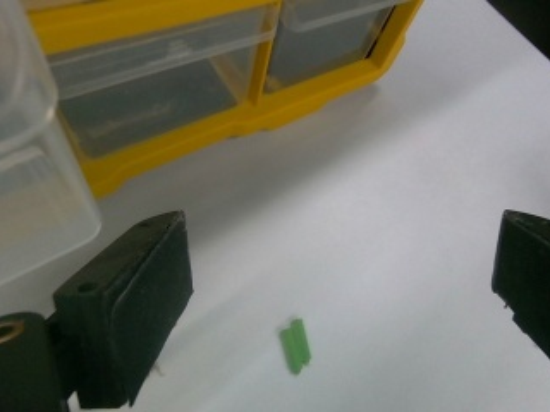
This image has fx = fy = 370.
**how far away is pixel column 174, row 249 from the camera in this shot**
86mm

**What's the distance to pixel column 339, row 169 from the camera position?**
285mm

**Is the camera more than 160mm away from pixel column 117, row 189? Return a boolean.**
True

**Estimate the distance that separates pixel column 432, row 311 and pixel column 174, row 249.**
218mm

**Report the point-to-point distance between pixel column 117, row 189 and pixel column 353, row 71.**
201mm

